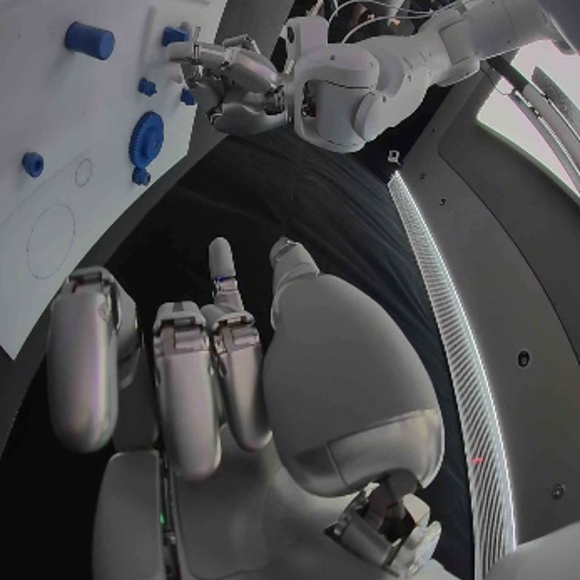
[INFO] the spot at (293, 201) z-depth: 4.2 ft
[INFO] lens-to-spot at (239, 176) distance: 3.7 ft
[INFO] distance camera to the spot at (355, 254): 4.5 ft
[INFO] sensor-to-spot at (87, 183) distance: 0.5 ft
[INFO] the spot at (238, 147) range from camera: 4.1 ft
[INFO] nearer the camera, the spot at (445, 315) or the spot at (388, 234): the spot at (445, 315)
